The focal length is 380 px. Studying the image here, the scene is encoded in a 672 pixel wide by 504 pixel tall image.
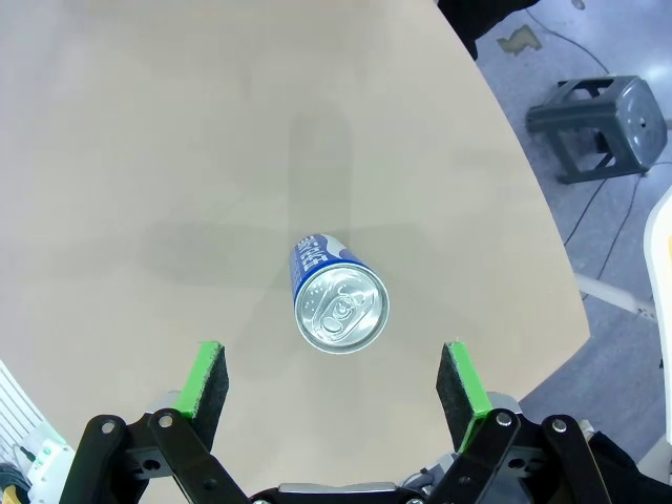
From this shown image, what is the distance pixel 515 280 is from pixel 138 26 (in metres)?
0.45

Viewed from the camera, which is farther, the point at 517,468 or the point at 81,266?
the point at 81,266

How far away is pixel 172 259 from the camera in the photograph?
0.31 m

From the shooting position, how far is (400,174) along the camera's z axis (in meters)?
0.33

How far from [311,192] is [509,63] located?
1.28m

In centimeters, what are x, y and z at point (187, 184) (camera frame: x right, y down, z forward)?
(-12.9, -6.4, 30.3)

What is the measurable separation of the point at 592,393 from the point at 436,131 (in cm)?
186.9

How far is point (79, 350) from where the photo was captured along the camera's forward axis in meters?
0.31

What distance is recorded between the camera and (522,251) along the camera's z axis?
0.36 m

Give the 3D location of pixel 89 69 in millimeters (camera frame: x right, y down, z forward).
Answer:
(-231, -176, 267)

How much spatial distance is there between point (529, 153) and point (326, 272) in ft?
4.41

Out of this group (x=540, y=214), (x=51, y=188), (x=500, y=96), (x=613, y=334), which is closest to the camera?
(x=51, y=188)

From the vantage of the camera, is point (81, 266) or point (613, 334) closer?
point (81, 266)

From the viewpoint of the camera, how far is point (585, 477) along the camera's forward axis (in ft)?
0.22

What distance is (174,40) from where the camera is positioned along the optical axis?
276 millimetres

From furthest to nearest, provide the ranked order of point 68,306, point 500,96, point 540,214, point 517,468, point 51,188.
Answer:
point 500,96 → point 540,214 → point 68,306 → point 51,188 → point 517,468

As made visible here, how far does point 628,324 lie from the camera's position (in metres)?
1.49

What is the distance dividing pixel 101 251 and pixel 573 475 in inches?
14.35

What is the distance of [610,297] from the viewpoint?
702 millimetres

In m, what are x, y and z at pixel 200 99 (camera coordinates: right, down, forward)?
(-0.118, -0.137, 0.290)

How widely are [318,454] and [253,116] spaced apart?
339 millimetres

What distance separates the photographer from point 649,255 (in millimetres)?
401

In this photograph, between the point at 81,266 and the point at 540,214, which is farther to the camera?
the point at 540,214
